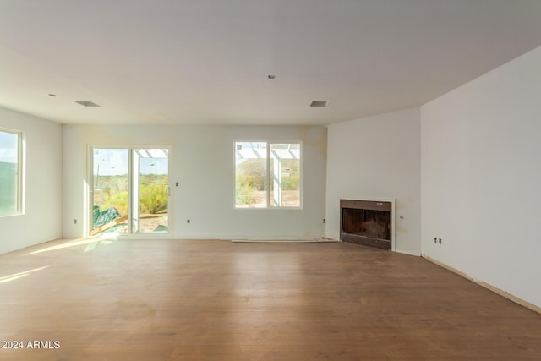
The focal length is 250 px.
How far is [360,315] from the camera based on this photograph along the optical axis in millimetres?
2375

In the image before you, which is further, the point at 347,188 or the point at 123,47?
the point at 347,188

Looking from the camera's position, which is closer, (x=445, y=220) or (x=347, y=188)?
(x=445, y=220)

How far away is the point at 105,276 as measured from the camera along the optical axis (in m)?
3.41

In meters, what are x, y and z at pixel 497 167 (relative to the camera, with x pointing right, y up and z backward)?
(2.58, 0.14, -2.89)

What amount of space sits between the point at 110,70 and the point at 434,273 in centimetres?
480

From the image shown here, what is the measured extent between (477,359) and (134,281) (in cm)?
346

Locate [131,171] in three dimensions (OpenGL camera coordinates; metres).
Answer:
(-3.11, 0.21, -5.71)

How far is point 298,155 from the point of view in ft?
19.0

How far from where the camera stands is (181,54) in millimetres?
2494

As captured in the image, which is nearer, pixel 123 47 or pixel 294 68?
pixel 123 47

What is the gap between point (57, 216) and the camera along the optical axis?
5.58 meters

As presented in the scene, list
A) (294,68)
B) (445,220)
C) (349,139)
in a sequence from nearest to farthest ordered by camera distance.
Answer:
(294,68) < (445,220) < (349,139)

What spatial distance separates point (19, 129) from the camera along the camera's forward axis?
4.70 metres

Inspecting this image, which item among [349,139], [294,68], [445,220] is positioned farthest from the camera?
[349,139]

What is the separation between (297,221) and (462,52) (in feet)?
13.3

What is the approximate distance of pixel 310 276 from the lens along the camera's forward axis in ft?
11.2

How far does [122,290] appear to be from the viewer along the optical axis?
295cm

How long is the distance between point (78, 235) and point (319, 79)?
6.07 m

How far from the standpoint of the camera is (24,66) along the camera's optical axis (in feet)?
8.98

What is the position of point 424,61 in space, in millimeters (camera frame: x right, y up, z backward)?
(1605, 1240, -2652)

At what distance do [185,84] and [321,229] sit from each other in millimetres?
4051

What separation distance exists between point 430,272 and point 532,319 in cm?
124
